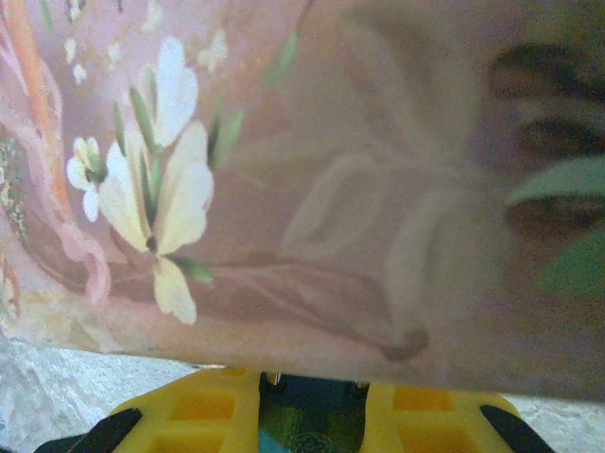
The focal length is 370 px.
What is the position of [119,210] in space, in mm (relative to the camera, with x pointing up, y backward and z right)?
(3, -63, -32)

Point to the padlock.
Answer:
(310, 421)

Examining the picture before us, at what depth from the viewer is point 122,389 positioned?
25.2cm

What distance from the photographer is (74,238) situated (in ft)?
0.224

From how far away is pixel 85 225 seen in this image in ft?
0.218

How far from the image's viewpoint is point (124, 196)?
0.204 ft

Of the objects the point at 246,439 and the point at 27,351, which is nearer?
the point at 246,439

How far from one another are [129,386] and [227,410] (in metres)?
0.219

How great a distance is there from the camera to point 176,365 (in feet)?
0.680

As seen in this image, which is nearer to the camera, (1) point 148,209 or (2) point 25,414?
(1) point 148,209

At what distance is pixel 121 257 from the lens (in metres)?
0.064

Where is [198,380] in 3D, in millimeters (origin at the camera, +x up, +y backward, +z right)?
(-31, -73, -21)

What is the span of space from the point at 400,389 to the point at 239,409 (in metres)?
0.029

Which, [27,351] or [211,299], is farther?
[27,351]

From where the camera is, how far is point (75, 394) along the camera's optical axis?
306mm

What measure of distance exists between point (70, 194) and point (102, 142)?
0.012 meters

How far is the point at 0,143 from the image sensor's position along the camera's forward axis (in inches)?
2.82

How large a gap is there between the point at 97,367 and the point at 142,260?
0.260m
